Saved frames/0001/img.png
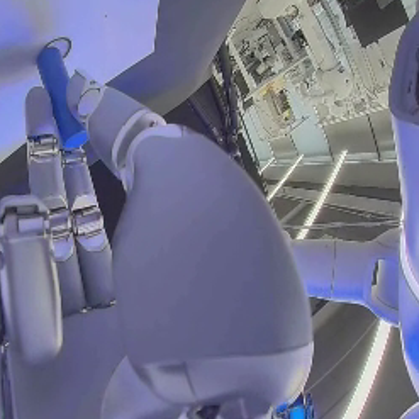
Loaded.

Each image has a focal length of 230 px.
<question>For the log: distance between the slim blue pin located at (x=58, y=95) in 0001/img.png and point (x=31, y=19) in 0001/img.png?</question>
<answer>around 1.5 inches</answer>
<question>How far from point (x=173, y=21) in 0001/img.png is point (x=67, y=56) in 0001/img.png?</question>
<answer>around 4.6 inches</answer>
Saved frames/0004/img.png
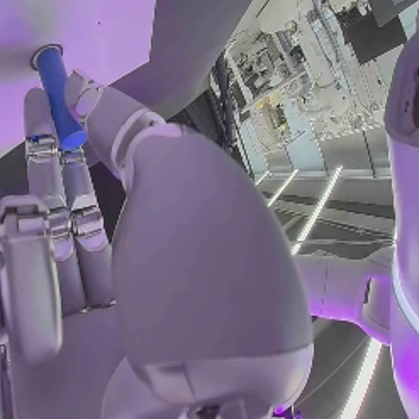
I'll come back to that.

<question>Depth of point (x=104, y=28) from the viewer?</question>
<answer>around 4.8 inches</answer>
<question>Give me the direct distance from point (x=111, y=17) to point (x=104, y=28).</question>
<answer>around 0.3 inches</answer>
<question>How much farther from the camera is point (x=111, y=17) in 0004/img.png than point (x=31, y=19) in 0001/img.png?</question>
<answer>1.9 inches</answer>
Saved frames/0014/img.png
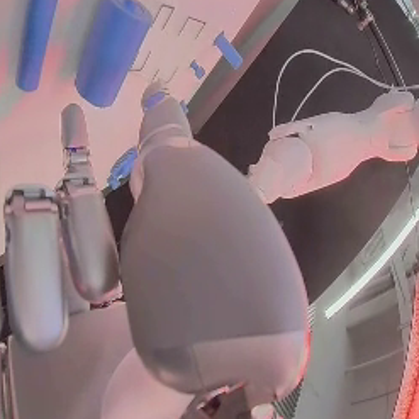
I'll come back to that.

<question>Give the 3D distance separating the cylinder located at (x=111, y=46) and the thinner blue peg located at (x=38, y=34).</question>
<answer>around 1.8 inches</answer>
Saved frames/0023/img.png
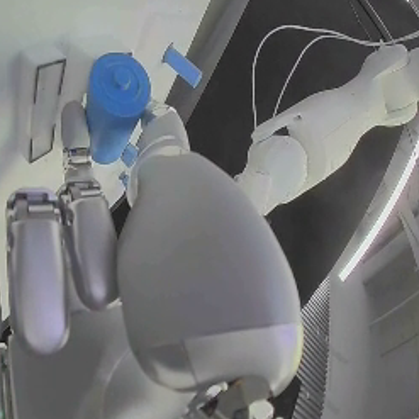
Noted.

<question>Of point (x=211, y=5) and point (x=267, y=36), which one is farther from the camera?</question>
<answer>point (x=267, y=36)</answer>
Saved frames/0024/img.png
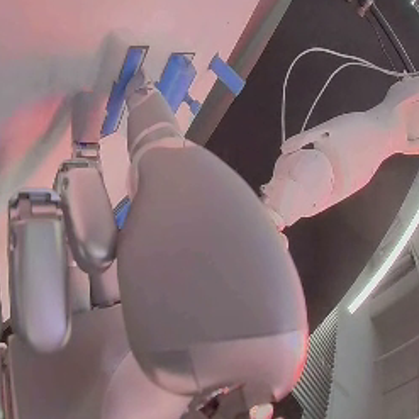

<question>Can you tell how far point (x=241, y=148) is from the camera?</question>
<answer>around 33.1 inches</answer>
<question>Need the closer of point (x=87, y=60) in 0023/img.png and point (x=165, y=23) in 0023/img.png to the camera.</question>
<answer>point (x=87, y=60) in 0023/img.png</answer>
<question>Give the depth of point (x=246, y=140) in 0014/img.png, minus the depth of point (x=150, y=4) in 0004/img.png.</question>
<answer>29.1 inches</answer>
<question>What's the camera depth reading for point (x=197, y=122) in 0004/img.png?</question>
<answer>around 28.1 inches</answer>
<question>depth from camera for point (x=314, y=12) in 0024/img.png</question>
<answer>around 23.9 inches</answer>
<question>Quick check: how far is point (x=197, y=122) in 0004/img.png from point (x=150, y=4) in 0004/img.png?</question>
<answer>around 23.1 inches</answer>
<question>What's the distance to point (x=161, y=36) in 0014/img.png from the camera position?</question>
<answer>around 6.6 inches</answer>
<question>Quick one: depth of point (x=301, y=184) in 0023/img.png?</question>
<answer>around 14.3 inches</answer>
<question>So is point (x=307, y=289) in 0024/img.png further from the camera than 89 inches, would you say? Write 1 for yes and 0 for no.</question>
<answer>0</answer>
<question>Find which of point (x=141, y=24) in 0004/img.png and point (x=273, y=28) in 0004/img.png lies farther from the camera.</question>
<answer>point (x=273, y=28) in 0004/img.png</answer>
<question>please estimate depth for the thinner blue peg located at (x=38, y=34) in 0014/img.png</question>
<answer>around 2.8 inches</answer>
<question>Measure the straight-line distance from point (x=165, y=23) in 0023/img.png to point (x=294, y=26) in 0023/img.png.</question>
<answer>around 23.5 inches</answer>
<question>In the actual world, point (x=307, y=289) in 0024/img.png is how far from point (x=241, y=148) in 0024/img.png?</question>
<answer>around 27.3 inches</answer>
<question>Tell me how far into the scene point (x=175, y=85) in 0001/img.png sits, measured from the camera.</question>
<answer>around 16.4 inches</answer>
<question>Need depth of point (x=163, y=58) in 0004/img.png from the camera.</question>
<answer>around 9.5 inches</answer>
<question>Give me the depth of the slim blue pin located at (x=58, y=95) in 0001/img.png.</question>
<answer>around 3.9 inches</answer>
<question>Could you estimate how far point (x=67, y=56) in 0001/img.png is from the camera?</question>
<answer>around 4.6 inches</answer>
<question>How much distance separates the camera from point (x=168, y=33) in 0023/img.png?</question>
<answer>around 8.2 inches</answer>
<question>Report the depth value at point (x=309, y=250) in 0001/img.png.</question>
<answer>around 18.1 inches</answer>
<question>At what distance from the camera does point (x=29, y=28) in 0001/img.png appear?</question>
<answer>around 2.9 inches</answer>
